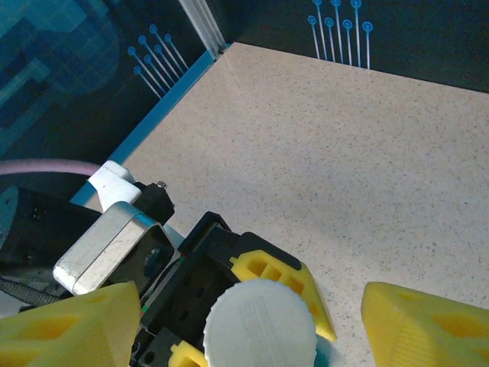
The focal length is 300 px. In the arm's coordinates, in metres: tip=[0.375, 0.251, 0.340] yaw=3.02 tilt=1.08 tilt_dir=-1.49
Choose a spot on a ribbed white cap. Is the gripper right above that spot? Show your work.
Ribbed white cap: pixel (260, 325)
Going straight down, the gripper lands at: (268, 309)
Offset right in the picture ≈ -0.003 m
Offset up in the picture ≈ -0.005 m
Picture right, in the arm's axes = (cos(yaw), sin(yaw)) = (cos(3.02), sin(3.02)) = (-0.993, 0.121)
Picture up, in the arm's axes = (-sin(yaw), cos(yaw)) = (-0.121, -0.993)
Move = offset right * picture right + offset up * picture up = -0.003 * (-0.993, 0.121) + (-0.005) * (-0.121, -0.993) = (0.004, 0.005) m
Target = tip + move = (0.375, 0.251) + (0.004, 0.005) = (0.379, 0.256) m
Length of the move = sqrt(0.004^2 + 0.005^2) = 0.006 m
Lined up (within 0.02 m)? 0.006 < 0.02, so yes
